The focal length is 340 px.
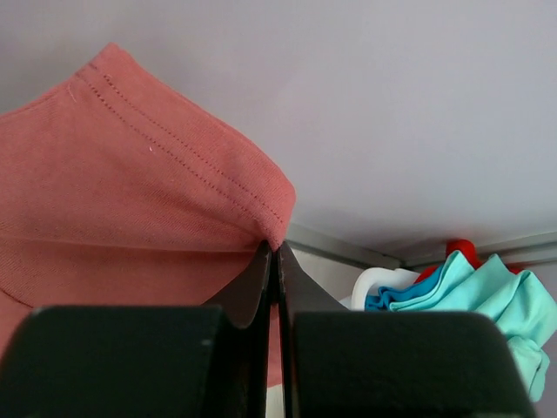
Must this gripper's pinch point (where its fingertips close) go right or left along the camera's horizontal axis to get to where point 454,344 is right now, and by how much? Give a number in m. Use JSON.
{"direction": "right", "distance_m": 0.019}

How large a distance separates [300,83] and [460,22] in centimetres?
8.1

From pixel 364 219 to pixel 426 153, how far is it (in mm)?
145

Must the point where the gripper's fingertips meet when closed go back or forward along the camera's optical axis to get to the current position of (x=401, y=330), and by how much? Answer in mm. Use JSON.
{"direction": "back", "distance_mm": 117}

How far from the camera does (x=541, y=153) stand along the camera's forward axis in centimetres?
24.1

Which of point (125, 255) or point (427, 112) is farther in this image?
point (427, 112)

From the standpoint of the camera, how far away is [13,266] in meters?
0.149

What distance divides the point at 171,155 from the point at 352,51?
0.337 ft

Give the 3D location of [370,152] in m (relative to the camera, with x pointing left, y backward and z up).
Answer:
(-0.067, -0.252, 0.041)

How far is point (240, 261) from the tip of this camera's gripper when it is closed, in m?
0.018

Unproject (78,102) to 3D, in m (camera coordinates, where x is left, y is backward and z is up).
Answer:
(0.083, -0.139, 0.044)

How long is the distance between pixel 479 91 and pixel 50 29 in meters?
0.230

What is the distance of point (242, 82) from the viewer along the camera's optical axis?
193mm

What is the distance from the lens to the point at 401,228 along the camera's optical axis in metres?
0.397

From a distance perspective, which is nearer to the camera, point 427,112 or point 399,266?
point 427,112

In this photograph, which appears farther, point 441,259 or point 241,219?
point 441,259

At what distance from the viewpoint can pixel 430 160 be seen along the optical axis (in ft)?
0.847

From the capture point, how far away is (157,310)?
0.034 m

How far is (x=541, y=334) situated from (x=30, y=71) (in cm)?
46.5

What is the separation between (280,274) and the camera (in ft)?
0.346

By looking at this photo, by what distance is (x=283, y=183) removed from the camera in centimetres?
14.6

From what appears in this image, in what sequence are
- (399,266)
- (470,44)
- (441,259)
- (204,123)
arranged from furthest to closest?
(399,266)
(441,259)
(470,44)
(204,123)

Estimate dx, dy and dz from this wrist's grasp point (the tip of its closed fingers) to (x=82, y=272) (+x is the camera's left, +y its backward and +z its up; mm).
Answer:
(88, -6, -11)

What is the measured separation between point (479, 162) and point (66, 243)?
10.75 inches

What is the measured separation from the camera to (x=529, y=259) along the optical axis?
0.400 meters

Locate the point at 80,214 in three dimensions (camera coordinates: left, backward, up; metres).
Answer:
(0.088, -0.149, -0.003)

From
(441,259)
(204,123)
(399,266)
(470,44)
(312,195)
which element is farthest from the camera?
(399,266)
